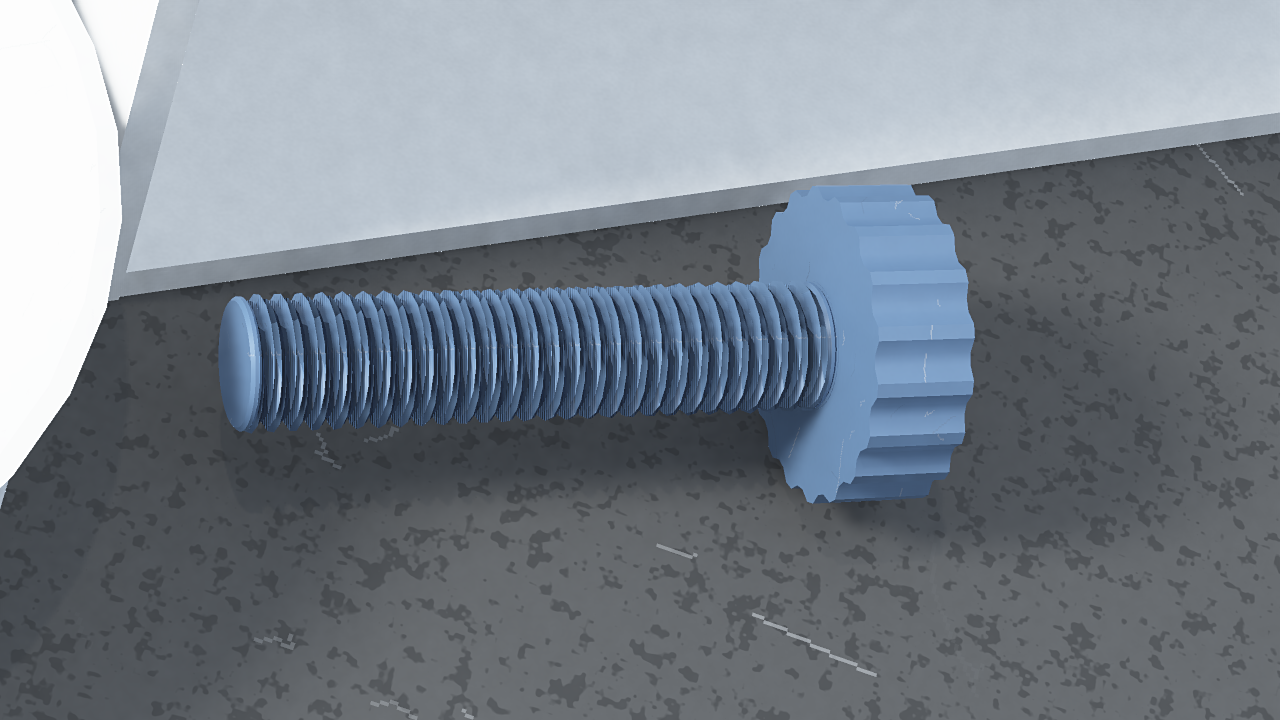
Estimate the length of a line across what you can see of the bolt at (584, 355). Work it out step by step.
Physical span ≈ 11.0 cm
Edge pixels: (219, 374), (974, 336)
Span in pixels = sqrt((974 - 219)^2 + (374 - 336)^2) = 756 px
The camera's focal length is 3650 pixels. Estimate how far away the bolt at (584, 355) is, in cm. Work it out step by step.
Depth = focal length * physical span / span in pixels = 3650 * 11.0 / 756 = 53.1 cm
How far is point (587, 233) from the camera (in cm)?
58.4
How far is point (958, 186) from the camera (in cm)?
61.3
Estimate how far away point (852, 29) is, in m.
0.62
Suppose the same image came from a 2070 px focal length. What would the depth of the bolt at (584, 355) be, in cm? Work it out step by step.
Depth = focal length * physical span / span in pixels = 2070 * 11.0 / 756 = 30.1 cm
